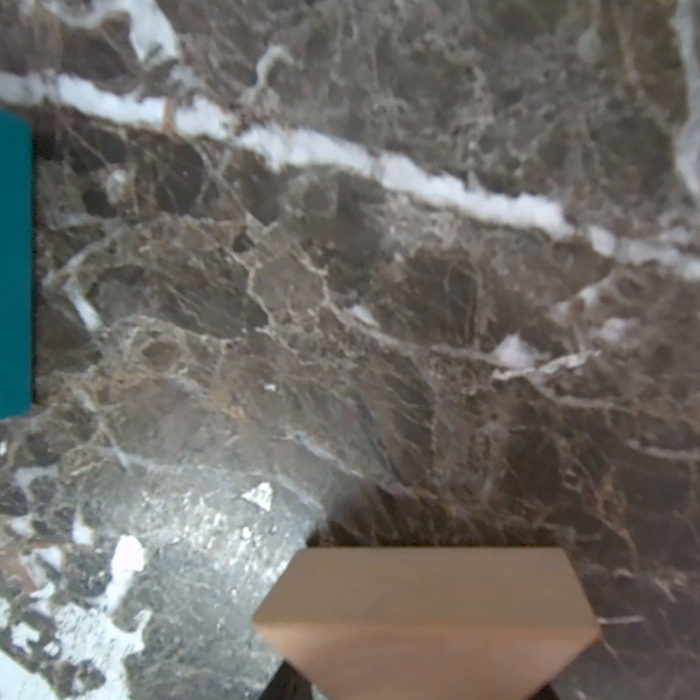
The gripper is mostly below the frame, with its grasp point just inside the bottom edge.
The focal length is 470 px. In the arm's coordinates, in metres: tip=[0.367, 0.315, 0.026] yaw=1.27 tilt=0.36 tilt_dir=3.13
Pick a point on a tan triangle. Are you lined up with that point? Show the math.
Tan triangle: pixel (428, 637)
Where the gripper would land: (405, 678)
Offset right in the picture ≈ 0.006 m
Offset up in the picture ≈ 0.019 m
Picture right, in the arm's axes = (cos(yaw), sin(yaw)) = (cos(1.27), sin(1.27)) = (0.296, 0.955)
Picture up, in the arm's axes = (-sin(yaw), cos(yaw)) = (-0.955, 0.296)
Move = offset right · picture right + offset up · picture up = 0.006 · (0.296, 0.955) + 0.019 · (-0.955, 0.296) = (-0.016, 0.011) m
New position = tip + move = (0.367, 0.315) + (-0.016, 0.011) = (0.351, 0.326) m
Length of the move = √((-0.016)² + 0.011²) = 0.019 m
Lined up (within 0.02 m)? 0.019 < 0.02, so yes
